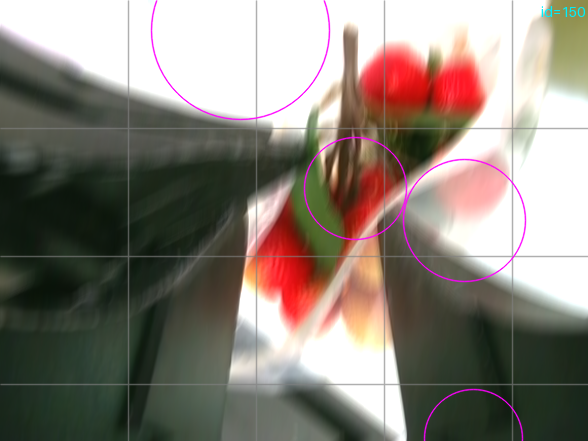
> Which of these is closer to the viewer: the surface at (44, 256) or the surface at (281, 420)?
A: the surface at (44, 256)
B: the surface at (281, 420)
A
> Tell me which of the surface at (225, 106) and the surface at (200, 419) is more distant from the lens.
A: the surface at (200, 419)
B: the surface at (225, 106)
B
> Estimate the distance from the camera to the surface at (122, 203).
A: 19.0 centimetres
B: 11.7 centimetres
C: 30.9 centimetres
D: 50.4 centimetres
B
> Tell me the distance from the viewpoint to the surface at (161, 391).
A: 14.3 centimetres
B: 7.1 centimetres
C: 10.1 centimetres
B
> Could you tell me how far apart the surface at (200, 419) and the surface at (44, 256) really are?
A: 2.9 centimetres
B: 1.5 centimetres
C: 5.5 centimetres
C
